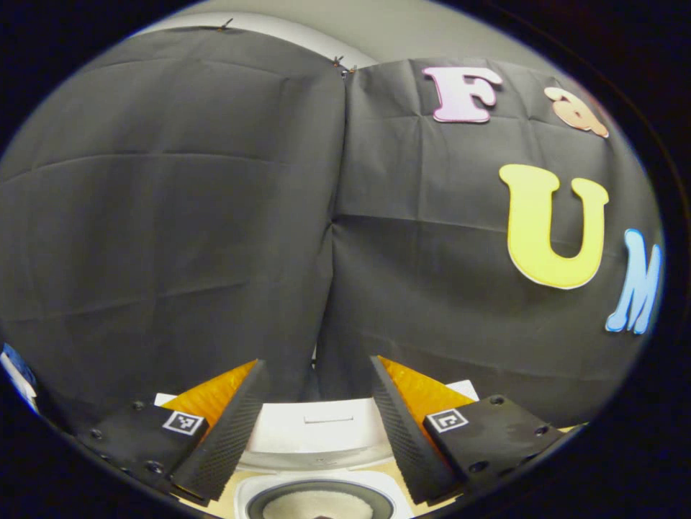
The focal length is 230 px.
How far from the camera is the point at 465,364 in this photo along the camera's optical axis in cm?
54.2

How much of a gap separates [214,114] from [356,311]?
2.646ft

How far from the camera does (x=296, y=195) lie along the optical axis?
2.089 feet

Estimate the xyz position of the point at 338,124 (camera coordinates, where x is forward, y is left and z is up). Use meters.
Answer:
(0.685, 0.007, 0.543)

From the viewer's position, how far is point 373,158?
67.7 centimetres

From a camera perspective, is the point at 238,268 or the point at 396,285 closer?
the point at 238,268

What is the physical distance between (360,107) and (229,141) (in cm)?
50.5

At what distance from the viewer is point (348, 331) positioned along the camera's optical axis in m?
0.780

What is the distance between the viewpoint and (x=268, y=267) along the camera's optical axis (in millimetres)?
615

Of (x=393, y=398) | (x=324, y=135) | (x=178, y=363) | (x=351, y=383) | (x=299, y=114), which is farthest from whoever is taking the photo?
(x=351, y=383)

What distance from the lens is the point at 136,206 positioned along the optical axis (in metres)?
0.343

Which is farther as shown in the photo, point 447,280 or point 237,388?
point 447,280

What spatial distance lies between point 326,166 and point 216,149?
1.158 feet

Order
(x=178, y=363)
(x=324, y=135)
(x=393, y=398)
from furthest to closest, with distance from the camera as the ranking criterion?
(x=324, y=135), (x=178, y=363), (x=393, y=398)

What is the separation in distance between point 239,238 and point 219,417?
21.46 inches

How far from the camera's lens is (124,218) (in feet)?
1.067

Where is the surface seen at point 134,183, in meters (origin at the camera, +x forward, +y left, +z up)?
(0.325, 0.465, 0.203)

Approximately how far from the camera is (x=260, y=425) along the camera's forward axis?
3.68 inches

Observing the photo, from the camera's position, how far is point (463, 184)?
0.533 metres

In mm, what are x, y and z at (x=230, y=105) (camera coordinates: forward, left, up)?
(432, 292, 484)

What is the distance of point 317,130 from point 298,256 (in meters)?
0.476

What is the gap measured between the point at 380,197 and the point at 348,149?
0.243 metres

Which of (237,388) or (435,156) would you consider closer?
(237,388)
